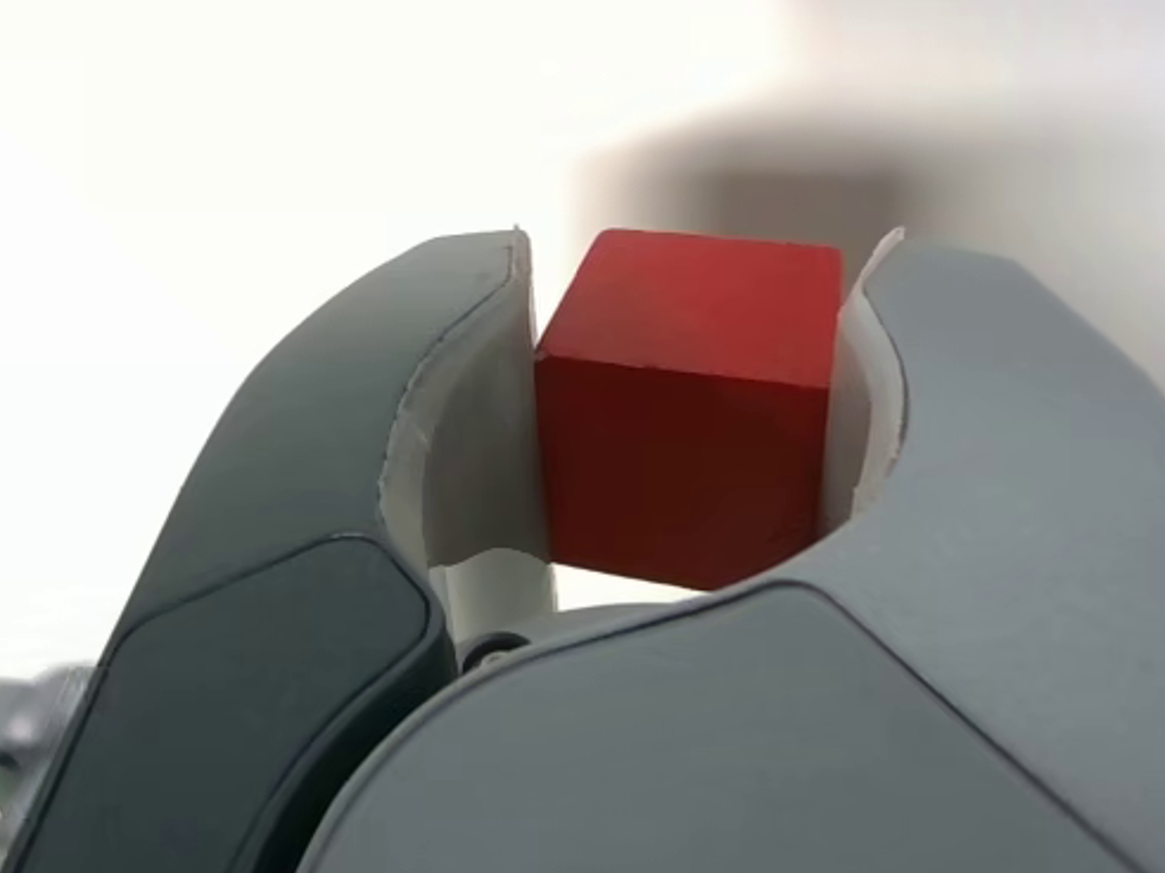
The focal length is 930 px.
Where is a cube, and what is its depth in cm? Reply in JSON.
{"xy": [694, 411], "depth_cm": 11.3}
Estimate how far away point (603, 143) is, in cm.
21.4
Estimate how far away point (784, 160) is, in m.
0.206
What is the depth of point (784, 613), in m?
0.061
